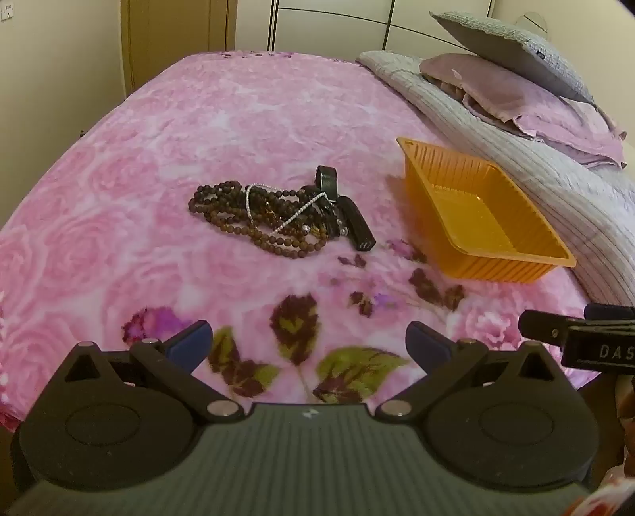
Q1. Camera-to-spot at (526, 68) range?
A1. roughly 18.4 inches

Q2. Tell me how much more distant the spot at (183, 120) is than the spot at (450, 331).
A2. roughly 10.3 inches

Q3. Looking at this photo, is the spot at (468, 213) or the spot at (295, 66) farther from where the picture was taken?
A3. the spot at (295, 66)

